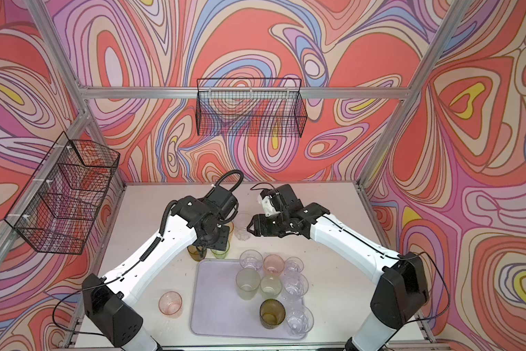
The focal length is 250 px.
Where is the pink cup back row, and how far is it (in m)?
(273, 264), 0.923 m
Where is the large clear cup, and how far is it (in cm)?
(300, 318), 82.0 cm
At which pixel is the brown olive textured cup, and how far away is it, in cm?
(272, 312), 83.3 cm
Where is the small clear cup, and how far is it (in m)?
(293, 264), 0.898 m
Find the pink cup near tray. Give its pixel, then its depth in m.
(170, 303), 0.862 m
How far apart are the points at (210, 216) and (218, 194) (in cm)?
8.8
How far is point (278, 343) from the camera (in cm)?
79.8
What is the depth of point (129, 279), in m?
0.44
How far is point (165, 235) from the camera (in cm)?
48.5
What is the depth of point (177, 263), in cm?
96.6
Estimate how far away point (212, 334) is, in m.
0.81
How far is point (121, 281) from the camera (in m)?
0.43
